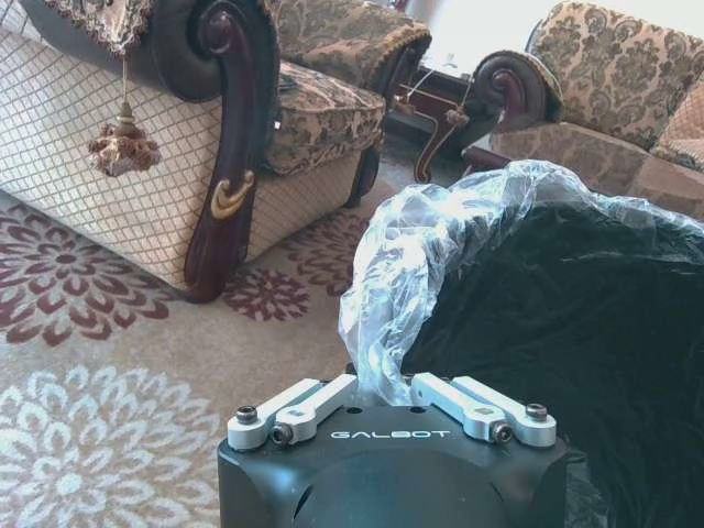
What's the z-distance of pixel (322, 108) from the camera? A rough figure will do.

Around 1.0 m.

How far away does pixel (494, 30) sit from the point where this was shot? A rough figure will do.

Approximately 2.4 m.

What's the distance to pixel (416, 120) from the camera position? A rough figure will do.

It's about 2.7 m away.

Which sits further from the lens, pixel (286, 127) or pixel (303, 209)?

Pixel (303, 209) is the more distant one.

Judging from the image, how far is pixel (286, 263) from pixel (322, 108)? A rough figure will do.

Best guess: 0.4 m.

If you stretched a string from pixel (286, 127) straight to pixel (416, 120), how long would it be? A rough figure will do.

About 2.0 m.

